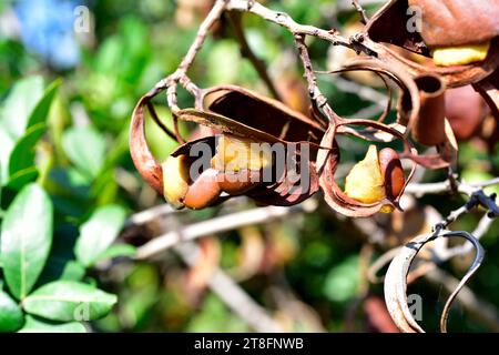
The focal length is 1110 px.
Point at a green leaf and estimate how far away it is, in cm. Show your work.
Pixel: (69, 302)
Edges: (23, 302), (115, 302)
Size in pixels = 115 - 23 = 92 px
Physical size ≈ 3.5 cm
Depth = focal length * physical size / size in pixels = 1110 * 3.5 / 92 = 42.2 cm
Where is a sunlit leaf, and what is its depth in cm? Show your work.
Pixel: (51, 326)
Edges: (19, 330), (85, 328)
Size in pixels = sqrt((85 - 19)^2 + (330 - 328)^2) = 66 px
Physical size ≈ 2.5 cm
Depth = focal length * physical size / size in pixels = 1110 * 2.5 / 66 = 42.0 cm
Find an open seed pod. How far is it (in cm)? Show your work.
Pixel: (232, 137)
Edges: (132, 156), (316, 148)
Size in pixels = sqrt((316 - 132)^2 + (156 - 148)^2) = 184 px
Physical size ≈ 6.3 cm
Depth = focal length * physical size / size in pixels = 1110 * 6.3 / 184 = 38.0 cm
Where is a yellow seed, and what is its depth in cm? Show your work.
Pixel: (240, 154)
Edges: (215, 154), (271, 155)
Size in pixels = sqrt((271 - 215)^2 + (155 - 154)^2) = 56 px
Physical size ≈ 1.8 cm
Depth = focal length * physical size / size in pixels = 1110 * 1.8 / 56 = 35.7 cm
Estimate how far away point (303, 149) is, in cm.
36.7
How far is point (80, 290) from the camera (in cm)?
42.3
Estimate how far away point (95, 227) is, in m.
0.474
